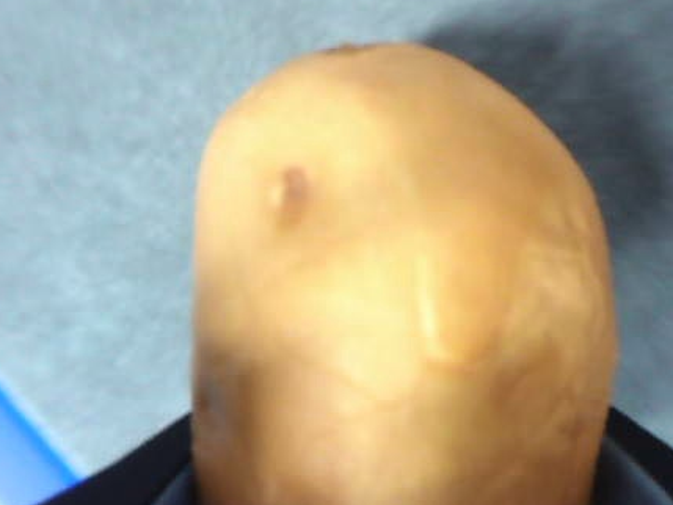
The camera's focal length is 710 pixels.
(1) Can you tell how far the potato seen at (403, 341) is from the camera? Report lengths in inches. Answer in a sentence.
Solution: The camera is separated from the potato seen at (403, 341) by 2.8 inches.
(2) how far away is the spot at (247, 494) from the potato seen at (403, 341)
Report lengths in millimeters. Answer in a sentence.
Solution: The direct distance between the potato seen at (403, 341) and the spot at (247, 494) works out to 27 millimeters.
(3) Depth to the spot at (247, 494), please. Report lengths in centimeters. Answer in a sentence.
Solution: From the lens, the spot at (247, 494) is about 8.0 centimeters away.
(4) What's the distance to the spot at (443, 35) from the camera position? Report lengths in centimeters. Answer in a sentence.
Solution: Looking through the camera, the spot at (443, 35) is about 12.8 centimeters away.
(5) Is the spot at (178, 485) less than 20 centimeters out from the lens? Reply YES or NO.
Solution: YES
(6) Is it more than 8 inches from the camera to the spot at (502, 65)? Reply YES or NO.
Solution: NO
